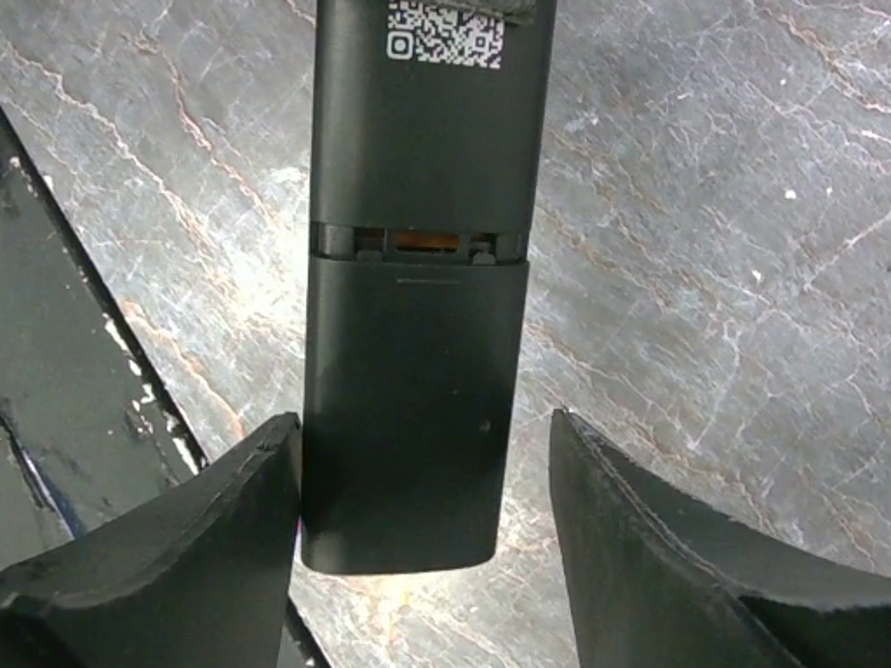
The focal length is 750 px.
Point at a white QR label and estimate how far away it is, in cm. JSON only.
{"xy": [437, 35], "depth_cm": 11.8}
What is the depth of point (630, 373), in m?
0.244
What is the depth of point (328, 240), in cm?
12.7
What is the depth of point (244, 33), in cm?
26.6
